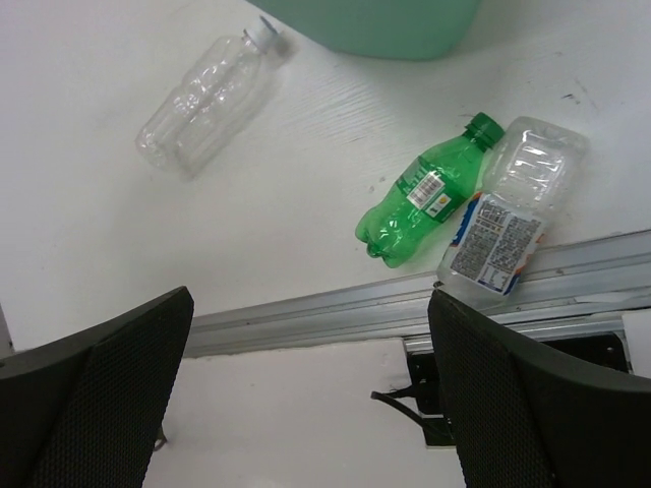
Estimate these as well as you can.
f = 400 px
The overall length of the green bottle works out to 16.2 cm.
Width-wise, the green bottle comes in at 5.5 cm.
